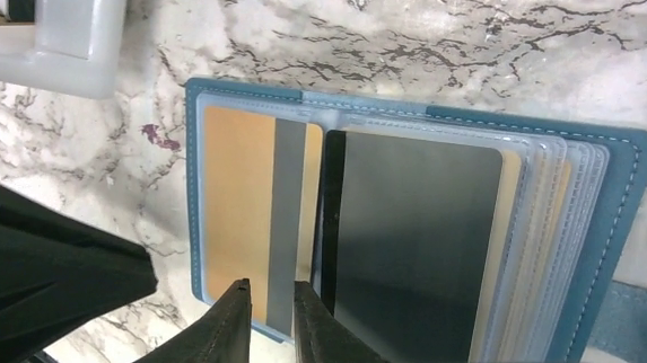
Q1. Straight-line distance, gripper fingertips to the blue card holder at (x=626, y=178) (centimeters)? Roughly is fine.
A1. 10 cm

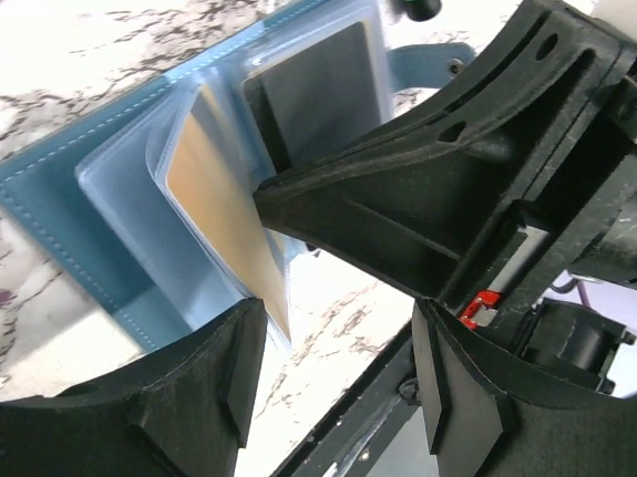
Q2. Straight-line distance, gripper fingertips to the card holder at (x=134, y=195) (centimeters)? Roughly is fine.
A2. 7 cm

